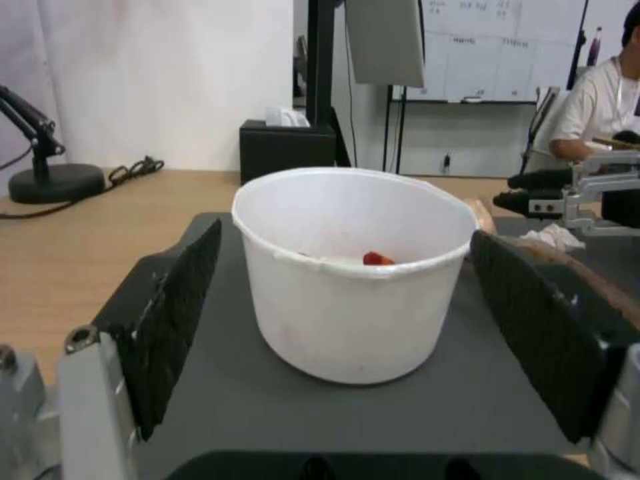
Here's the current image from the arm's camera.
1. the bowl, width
177mm
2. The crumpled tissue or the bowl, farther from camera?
the crumpled tissue
